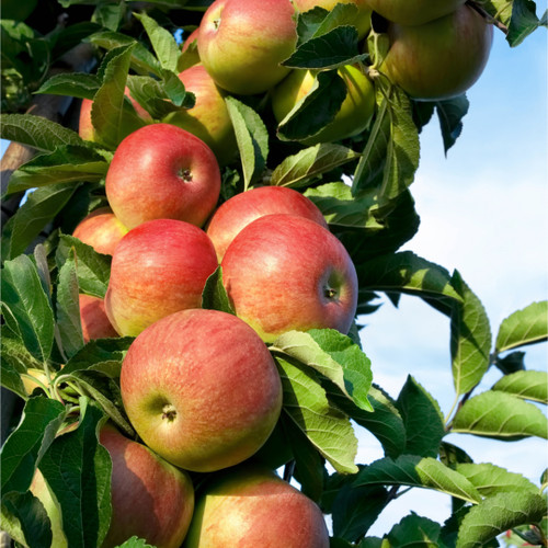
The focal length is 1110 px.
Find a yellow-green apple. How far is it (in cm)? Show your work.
Pixel: (201, 389)
Endpoints: (150, 326), (253, 453)
Size in the image = √((253 - 150)² + (453 - 326)²) = 164 px
Actual size ≈ 7.6 cm
Depth = focal length · actual size / size in the image = 1110 · 7.6 / 164 = 51.4 cm
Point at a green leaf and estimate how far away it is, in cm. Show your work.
Pixel: (418, 476)
Endpoints: (361, 470), (477, 490)
Size in the image = √((477 - 361)² + (490 - 470)²) = 118 px
Actual size ≈ 6.9 cm
Depth = focal length · actual size / size in the image = 1110 · 6.9 / 118 = 64.9 cm
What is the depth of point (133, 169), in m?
0.629
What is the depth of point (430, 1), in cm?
60.8
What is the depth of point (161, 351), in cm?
52.1
